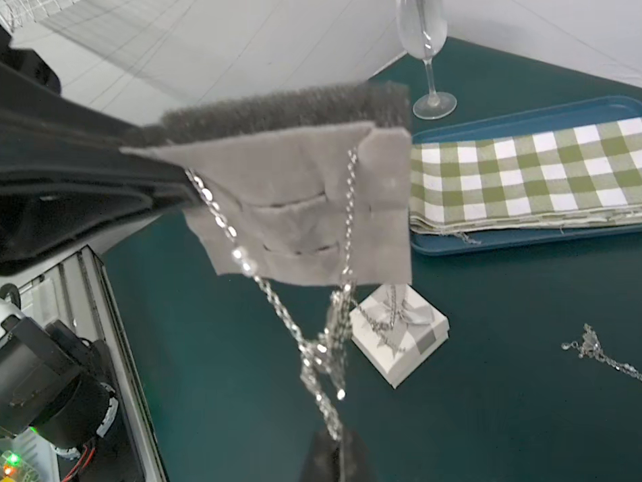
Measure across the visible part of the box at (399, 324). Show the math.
Physical size ~ 7.3 cm
Edge pixels: (367, 356), (425, 300)
Size in the image = sqrt((425 - 367)**2 + (356 - 300)**2) = 81 px
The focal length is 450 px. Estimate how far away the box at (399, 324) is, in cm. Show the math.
Depth = focal length * physical size / size in the image = 450 * 7.3 / 81 = 40.6 cm
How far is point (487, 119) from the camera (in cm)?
65.7
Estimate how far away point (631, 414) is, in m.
0.357
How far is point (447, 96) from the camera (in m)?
0.746
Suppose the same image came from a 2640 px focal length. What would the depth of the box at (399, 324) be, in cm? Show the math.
Depth = focal length * physical size / size in the image = 2640 * 7.3 / 81 = 237.9 cm
